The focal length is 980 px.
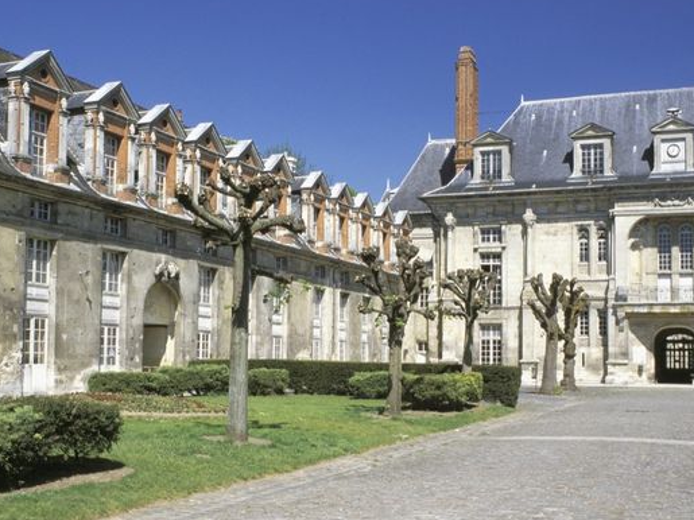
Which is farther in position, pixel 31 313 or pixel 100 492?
pixel 31 313

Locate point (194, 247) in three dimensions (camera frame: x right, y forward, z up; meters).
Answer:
(-5.81, 37.17, 0.49)

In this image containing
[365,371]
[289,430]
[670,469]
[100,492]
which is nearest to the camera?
[100,492]

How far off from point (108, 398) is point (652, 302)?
35.8 meters

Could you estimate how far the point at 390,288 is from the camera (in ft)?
180

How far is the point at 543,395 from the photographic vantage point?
3847 centimetres

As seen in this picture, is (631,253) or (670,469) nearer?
(670,469)

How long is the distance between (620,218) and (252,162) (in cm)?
2181

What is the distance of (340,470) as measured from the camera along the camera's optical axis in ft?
46.8

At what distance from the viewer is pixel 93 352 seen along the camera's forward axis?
3083cm

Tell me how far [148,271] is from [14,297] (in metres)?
6.98

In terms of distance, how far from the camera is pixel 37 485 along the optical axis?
36.8 feet

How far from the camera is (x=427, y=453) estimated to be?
55.3 ft

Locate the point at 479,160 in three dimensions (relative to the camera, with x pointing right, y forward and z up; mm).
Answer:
(7648, 56735, 5740)

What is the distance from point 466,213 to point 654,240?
34.2 ft

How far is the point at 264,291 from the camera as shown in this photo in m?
42.4

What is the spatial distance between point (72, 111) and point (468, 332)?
14.9 m

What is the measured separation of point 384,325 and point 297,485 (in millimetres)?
44169

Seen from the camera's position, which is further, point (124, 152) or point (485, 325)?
point (485, 325)

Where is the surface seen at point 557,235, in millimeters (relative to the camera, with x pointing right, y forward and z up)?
(11698, 54615, 1389)

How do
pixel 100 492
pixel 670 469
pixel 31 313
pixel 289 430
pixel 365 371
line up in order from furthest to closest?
pixel 365 371
pixel 31 313
pixel 289 430
pixel 670 469
pixel 100 492

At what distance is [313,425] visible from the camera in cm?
2013

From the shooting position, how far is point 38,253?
29.0 metres
